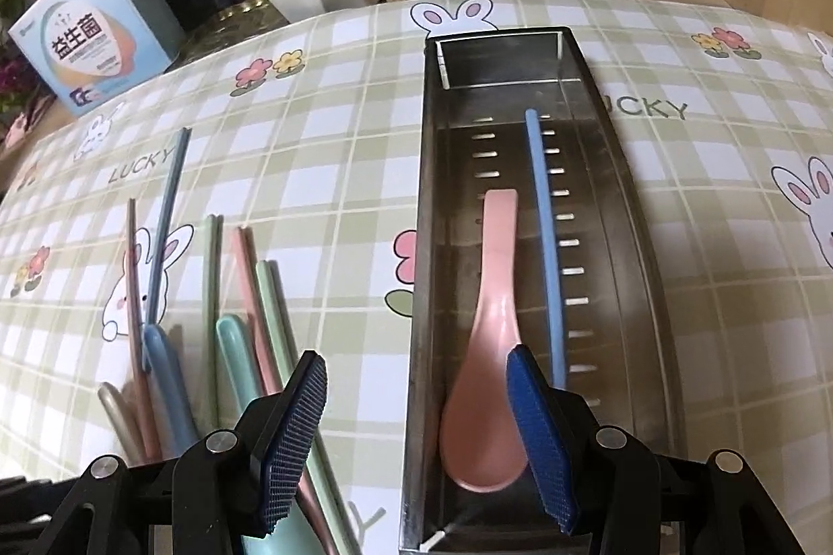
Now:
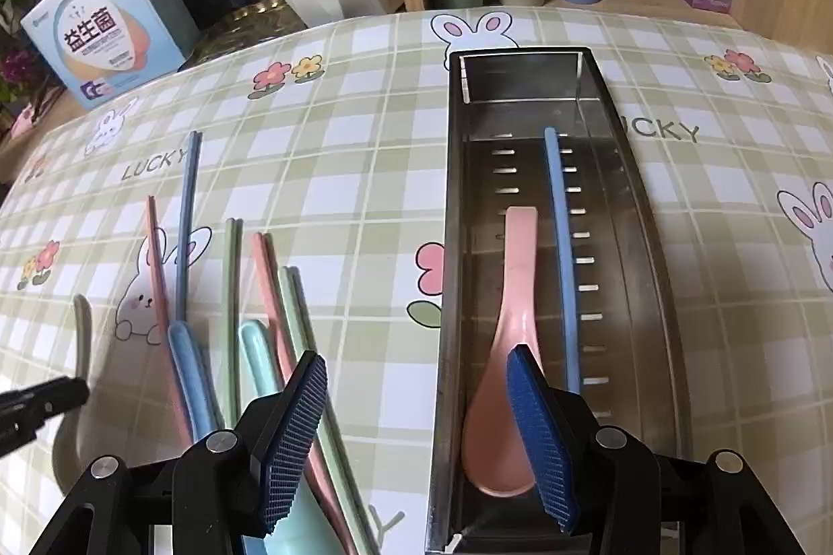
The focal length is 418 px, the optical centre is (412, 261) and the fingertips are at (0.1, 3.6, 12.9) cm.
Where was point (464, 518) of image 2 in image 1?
[446, 515]
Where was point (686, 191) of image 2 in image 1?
[675, 169]
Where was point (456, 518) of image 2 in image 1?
[437, 514]
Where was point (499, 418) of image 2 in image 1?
[479, 412]
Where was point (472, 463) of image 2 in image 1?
[450, 457]
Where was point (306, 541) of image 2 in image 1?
[284, 538]
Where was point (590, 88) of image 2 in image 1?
[572, 68]
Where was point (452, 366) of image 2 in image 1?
[425, 355]
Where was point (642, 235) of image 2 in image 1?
[627, 215]
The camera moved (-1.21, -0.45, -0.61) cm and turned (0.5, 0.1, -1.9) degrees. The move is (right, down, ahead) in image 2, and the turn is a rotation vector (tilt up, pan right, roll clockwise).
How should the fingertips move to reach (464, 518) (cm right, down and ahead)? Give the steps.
Match in image 1: (446, 515)
Lens distortion: too large to triangulate
Estimated depth ≈ 15.3 cm
Right of the camera ≈ 2.3 cm
Down from the camera ≈ 11.0 cm
From the fingertips = (right, down, depth) − fingertips = (2.3, 11.0, 15.3) − (0.1, 3.6, 12.9) = (2.2, 7.4, 2.4) cm
Between the fingers? no
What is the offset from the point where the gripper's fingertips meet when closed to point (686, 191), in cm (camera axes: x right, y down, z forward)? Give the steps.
Match in image 1: (675, 169)
Lens distortion: too large to triangulate
Estimated depth ≈ 21.3 cm
Right of the camera ≈ 16.8 cm
Down from the camera ≈ -4.3 cm
From the fingertips = (right, down, depth) − fingertips = (16.8, -4.3, 21.3) − (0.1, 3.6, 12.9) = (16.7, -7.9, 8.4) cm
Between the fingers? no
